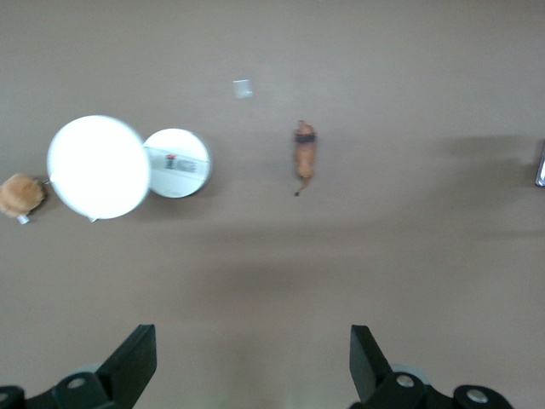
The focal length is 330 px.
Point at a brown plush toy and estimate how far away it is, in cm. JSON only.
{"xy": [21, 192], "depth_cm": 56.4}
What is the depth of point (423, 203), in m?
0.597
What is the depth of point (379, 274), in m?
0.622
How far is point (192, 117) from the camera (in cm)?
57.6
